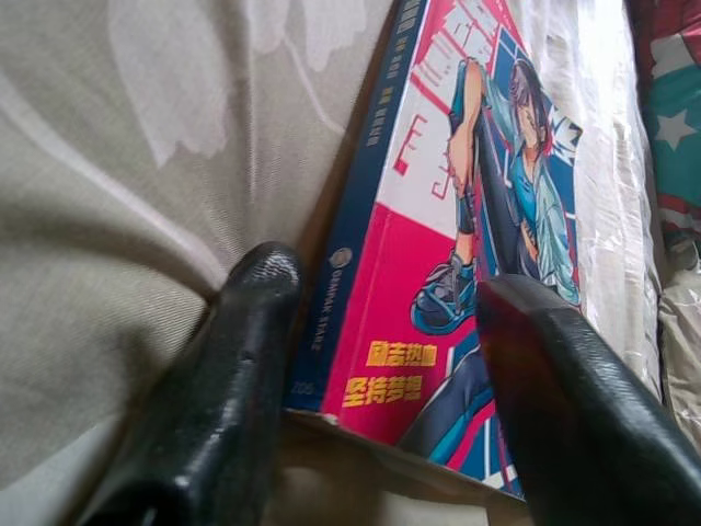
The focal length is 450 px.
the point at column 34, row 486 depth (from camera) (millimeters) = 62
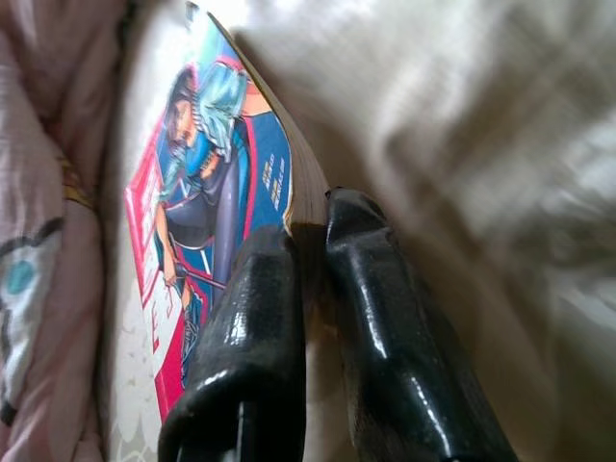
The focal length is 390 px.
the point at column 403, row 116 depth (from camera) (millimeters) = 140
